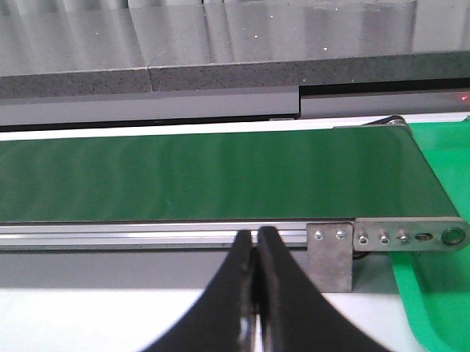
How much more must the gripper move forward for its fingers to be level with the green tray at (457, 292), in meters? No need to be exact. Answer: 0.15 m
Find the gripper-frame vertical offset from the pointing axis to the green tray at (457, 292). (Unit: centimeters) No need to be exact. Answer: 14 cm down
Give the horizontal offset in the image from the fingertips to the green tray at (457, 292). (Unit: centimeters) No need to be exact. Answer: 15 cm right
